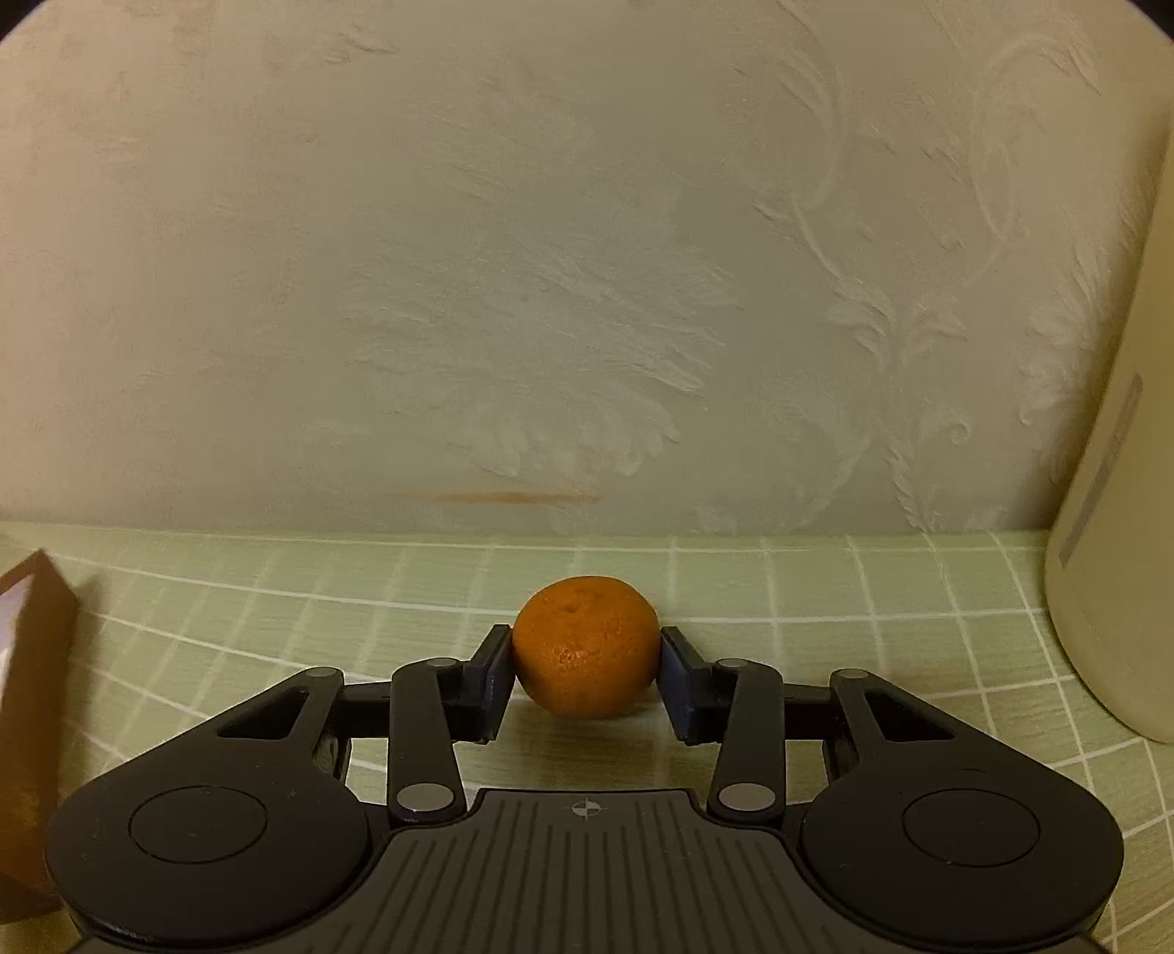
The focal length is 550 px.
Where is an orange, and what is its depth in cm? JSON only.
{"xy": [585, 634], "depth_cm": 12.1}
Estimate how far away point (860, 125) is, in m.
0.13
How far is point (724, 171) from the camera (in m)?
0.15
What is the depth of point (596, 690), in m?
0.12
